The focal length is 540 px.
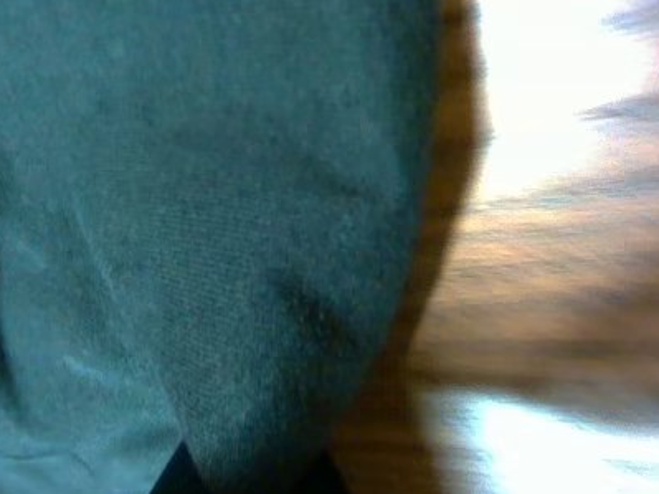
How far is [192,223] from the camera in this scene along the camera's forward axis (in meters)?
0.088

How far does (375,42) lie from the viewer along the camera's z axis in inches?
2.87

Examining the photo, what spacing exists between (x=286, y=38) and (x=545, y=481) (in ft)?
0.269

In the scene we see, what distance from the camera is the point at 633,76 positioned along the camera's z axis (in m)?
0.067

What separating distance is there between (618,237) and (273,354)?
0.049 m

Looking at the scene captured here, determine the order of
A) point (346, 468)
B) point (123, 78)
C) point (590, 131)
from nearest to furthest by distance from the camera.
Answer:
point (590, 131), point (123, 78), point (346, 468)

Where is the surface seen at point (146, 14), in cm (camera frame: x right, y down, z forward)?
(-3.0, -3.9, 8.4)

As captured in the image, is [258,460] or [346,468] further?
[346,468]

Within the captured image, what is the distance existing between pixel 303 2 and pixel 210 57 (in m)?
0.018

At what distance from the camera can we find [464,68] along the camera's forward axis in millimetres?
73

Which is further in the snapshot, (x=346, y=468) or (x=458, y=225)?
(x=346, y=468)

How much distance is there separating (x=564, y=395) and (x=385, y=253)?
34mm

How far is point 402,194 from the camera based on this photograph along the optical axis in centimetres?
8.1

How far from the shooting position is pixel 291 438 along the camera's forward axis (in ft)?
0.246

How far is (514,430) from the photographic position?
93 mm

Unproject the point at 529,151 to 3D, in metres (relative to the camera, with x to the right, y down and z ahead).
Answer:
(0.026, -0.013, 0.075)

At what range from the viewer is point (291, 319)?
0.082 metres

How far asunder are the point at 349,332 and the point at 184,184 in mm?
37

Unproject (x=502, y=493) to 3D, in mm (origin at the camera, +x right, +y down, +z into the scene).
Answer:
(30, 43, 100)

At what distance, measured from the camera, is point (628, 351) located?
0.263 feet

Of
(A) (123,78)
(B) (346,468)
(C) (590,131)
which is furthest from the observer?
(B) (346,468)

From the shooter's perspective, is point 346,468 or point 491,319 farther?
point 346,468

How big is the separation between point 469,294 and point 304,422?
0.032 meters
